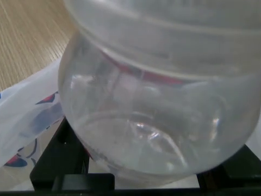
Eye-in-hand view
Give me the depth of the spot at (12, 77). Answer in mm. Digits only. 227
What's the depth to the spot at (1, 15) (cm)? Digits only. 29.6
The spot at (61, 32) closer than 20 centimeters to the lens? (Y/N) N
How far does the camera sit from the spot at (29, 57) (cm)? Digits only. 24.8
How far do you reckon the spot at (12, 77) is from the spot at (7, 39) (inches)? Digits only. 3.3
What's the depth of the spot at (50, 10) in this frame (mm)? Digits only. 312
